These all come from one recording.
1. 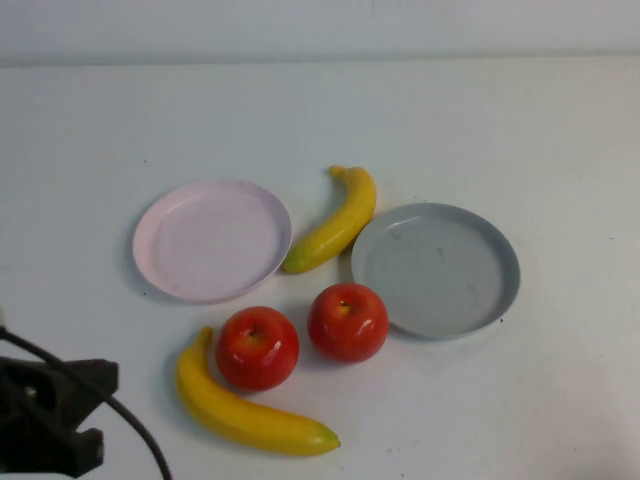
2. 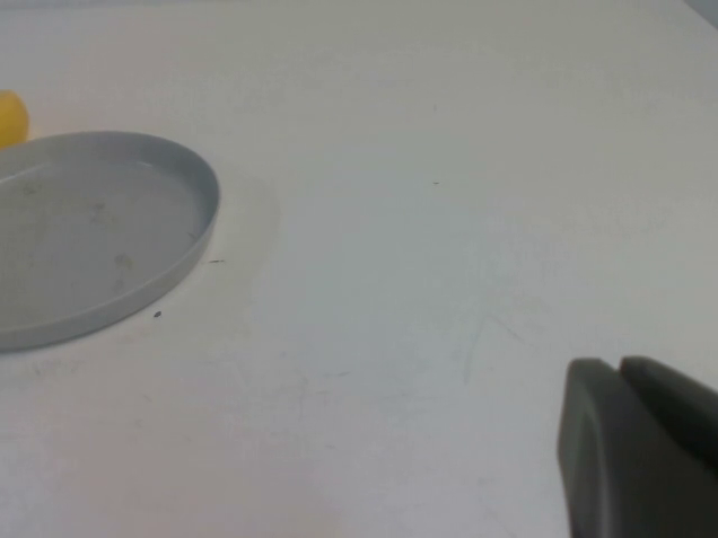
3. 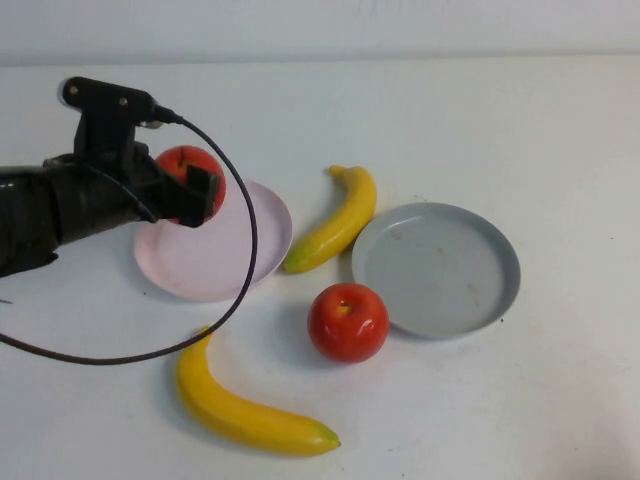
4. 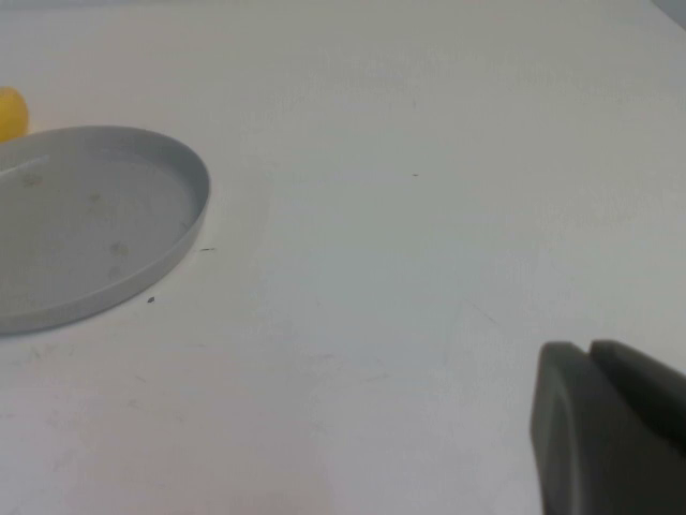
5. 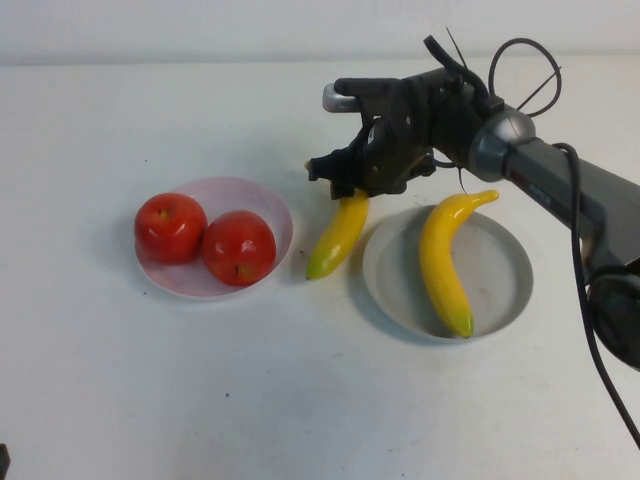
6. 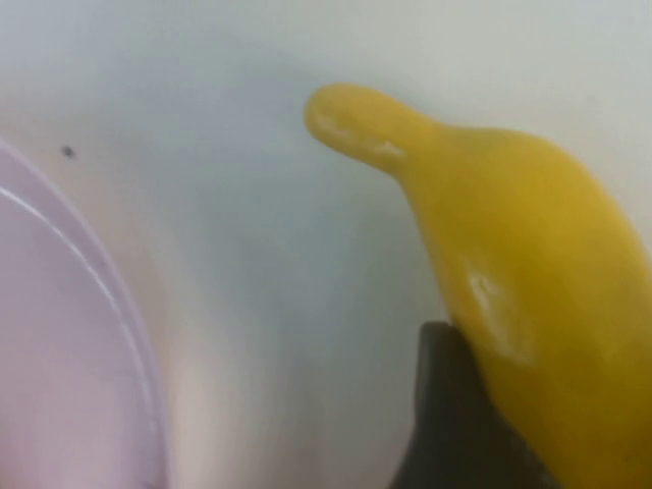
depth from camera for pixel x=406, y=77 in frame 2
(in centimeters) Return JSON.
{"estimate_cm": 54.1}
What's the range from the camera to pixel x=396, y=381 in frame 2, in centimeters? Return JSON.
{"estimate_cm": 30.0}
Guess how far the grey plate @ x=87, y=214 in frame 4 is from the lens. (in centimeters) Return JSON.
{"estimate_cm": 39.0}
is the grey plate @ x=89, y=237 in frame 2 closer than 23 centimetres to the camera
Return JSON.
{"estimate": false}
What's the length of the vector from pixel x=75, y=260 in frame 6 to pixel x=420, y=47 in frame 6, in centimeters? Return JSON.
{"estimate_cm": 11.2}
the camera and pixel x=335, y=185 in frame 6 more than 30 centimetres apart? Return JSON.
{"estimate": false}
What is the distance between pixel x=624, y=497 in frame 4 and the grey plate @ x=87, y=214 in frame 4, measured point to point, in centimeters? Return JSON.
{"estimate_cm": 37.3}
